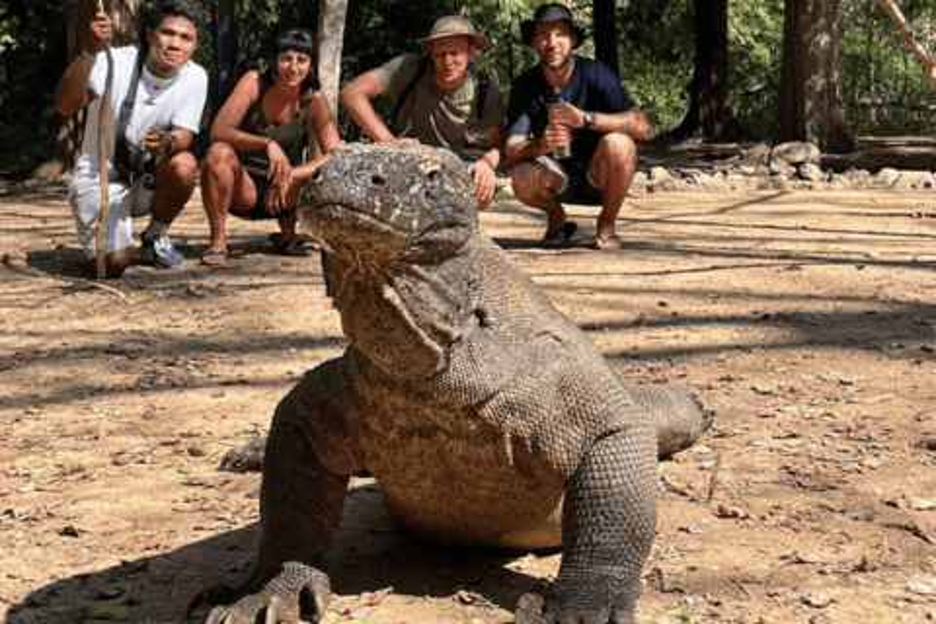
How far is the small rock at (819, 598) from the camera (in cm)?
289.5
